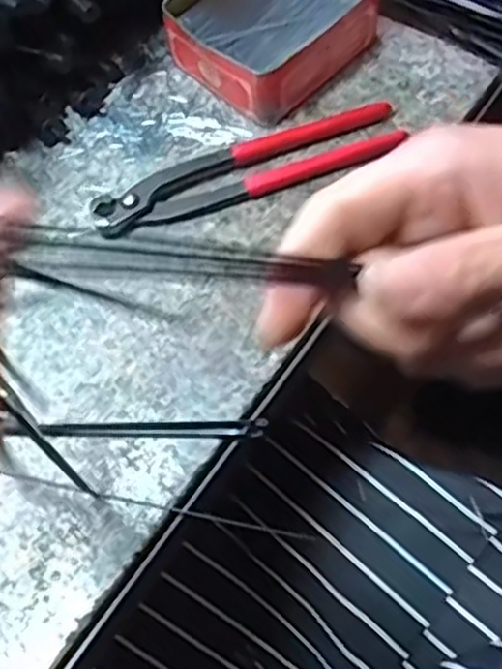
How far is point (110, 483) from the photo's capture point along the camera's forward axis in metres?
0.39

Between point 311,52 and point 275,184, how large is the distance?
0.302ft

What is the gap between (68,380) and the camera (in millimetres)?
414

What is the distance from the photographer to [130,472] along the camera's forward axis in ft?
1.28

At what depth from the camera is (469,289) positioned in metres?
0.19

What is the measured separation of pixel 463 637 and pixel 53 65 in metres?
0.43

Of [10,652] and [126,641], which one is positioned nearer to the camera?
[10,652]

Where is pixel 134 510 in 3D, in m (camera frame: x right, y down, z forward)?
(-0.058, 0.087, 0.382)

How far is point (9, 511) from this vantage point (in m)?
0.39

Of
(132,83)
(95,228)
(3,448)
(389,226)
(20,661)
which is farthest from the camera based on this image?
(132,83)

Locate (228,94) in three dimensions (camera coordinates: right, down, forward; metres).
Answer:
(-0.014, -0.154, 0.469)

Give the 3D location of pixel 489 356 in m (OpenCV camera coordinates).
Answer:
(0.066, 0.006, 0.209)

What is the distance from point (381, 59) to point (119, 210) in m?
0.21

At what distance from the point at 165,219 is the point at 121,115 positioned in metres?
0.09

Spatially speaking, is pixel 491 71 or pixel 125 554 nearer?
pixel 125 554

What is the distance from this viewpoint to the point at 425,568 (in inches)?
19.52

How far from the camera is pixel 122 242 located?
0.44 metres

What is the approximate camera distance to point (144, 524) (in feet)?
1.24

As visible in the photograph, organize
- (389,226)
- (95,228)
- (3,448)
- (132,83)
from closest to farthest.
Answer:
(389,226)
(3,448)
(95,228)
(132,83)

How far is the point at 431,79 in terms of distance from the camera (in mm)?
487

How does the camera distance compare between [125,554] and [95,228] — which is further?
[95,228]

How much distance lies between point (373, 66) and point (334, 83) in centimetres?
3.1

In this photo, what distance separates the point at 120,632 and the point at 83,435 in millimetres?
194
